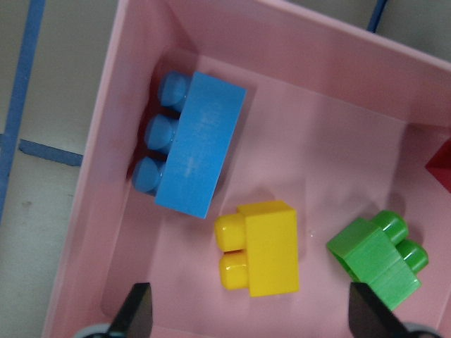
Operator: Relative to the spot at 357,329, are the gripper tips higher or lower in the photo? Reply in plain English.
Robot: The gripper tips are higher in the photo.
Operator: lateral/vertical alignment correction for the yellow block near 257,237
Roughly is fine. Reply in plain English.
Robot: The in-plane displacement between the gripper axis and the yellow block near 257,237 amounts to 1 cm to the right and 0 cm up.
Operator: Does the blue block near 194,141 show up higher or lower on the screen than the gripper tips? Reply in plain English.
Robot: In the shot, the blue block near 194,141 appears higher than the gripper tips.
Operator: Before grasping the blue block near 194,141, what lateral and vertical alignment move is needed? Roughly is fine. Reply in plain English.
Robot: The sideways and vertical offset from the gripper's axis to the blue block near 194,141 is 4 cm to the left and 7 cm up.
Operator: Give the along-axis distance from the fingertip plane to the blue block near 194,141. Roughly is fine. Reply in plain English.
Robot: In the gripper's forward direction, the gap from the tips to the blue block near 194,141 measures 7 cm.
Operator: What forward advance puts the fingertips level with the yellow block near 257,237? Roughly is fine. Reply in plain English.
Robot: Projected onto the approach axis, the distance from the fingertips to the yellow block near 257,237 comes to 8 cm.
